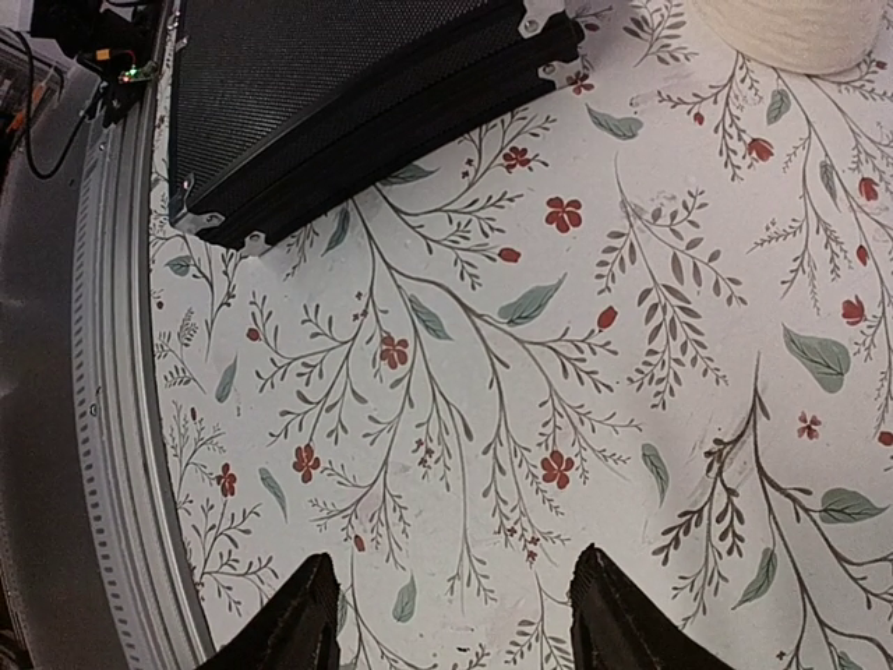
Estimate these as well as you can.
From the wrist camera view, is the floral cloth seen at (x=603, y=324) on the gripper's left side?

No.

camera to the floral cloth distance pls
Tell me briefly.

About 180 millimeters.

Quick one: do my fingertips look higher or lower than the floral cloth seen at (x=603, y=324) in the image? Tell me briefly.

The fingertips are lower in the image.

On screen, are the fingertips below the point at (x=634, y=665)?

No.

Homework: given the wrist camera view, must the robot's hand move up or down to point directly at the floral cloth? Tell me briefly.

Up in the wrist-cam view.

